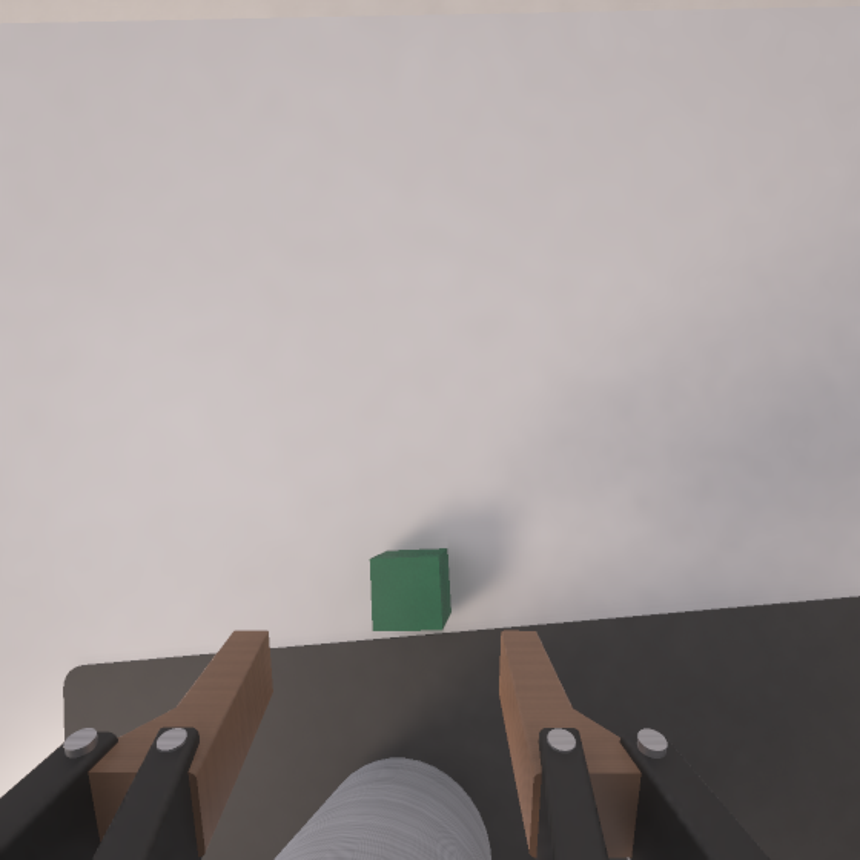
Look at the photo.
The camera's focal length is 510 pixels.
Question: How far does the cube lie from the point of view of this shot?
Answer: 16 centimeters

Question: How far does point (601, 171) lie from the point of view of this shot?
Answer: 19 centimeters

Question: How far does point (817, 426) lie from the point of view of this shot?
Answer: 17 centimeters

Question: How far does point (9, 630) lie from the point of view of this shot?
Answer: 21 centimeters

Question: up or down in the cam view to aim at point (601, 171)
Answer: up

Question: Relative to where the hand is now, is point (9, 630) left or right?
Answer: left

